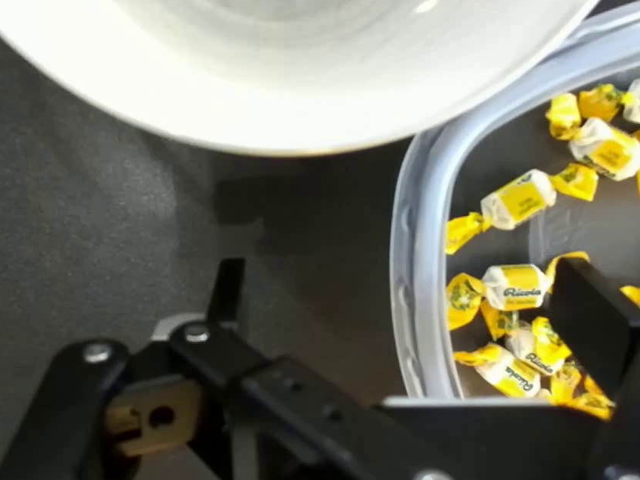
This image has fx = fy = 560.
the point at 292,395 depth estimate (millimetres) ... 88
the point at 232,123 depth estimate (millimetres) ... 143
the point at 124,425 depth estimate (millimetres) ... 101
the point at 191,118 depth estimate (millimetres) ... 141
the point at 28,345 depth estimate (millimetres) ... 221
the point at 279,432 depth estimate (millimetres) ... 86
